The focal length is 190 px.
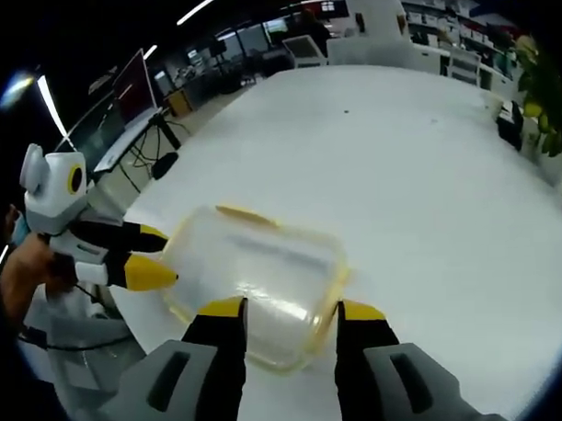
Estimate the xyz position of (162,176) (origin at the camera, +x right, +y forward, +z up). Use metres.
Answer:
(-0.332, 0.467, 0.095)

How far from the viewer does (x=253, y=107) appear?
22.39 inches

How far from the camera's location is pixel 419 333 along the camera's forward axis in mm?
120

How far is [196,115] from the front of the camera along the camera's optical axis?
11.275 ft

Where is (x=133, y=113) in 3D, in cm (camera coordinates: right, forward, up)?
(-55.7, 50.7, 36.8)

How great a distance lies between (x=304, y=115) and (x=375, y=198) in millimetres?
294

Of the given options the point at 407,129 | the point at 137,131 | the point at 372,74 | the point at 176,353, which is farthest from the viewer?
the point at 372,74

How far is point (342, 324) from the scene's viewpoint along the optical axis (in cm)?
7.6

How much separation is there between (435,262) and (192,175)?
462 millimetres

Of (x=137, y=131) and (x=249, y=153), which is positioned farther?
(x=137, y=131)

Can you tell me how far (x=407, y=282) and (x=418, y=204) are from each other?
0.104 metres

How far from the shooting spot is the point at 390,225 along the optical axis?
0.199 meters

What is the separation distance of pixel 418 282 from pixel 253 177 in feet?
0.931

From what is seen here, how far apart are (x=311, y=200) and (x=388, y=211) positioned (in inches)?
4.01

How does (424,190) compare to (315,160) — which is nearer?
(424,190)

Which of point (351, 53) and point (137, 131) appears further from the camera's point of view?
point (351, 53)

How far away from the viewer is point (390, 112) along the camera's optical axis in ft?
1.129

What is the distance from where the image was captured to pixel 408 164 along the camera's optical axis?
24.4cm

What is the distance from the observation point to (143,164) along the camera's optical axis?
2.576 feet

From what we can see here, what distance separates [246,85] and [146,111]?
4186 millimetres

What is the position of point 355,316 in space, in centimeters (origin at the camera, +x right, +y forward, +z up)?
(3.7, 8.1, -5.3)

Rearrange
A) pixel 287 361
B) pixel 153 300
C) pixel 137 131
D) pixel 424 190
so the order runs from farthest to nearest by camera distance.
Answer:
pixel 137 131
pixel 153 300
pixel 424 190
pixel 287 361

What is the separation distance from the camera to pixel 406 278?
15.9 cm
